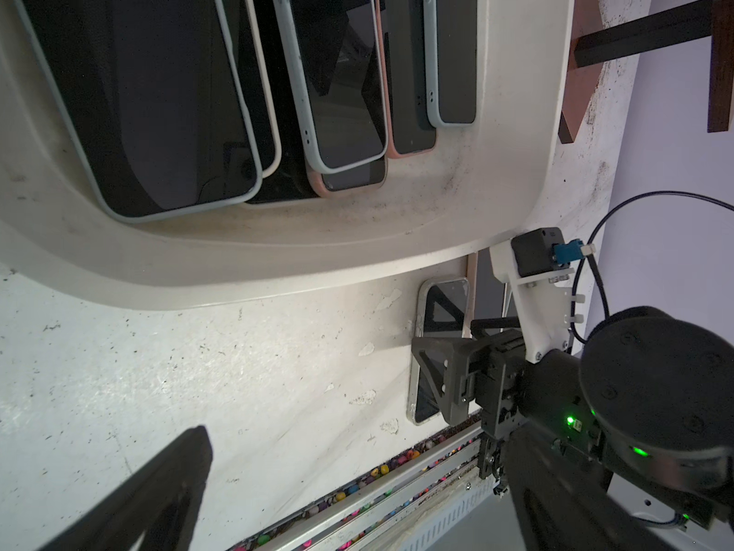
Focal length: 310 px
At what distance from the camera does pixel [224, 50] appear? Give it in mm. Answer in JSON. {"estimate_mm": 144}
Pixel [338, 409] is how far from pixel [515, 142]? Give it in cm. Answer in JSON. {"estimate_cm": 28.0}
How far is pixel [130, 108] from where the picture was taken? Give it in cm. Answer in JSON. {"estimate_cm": 13.5}
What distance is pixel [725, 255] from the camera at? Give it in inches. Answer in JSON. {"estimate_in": 21.3}
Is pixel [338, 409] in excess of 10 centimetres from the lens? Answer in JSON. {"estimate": true}
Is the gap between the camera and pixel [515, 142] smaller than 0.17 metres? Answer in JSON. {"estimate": false}
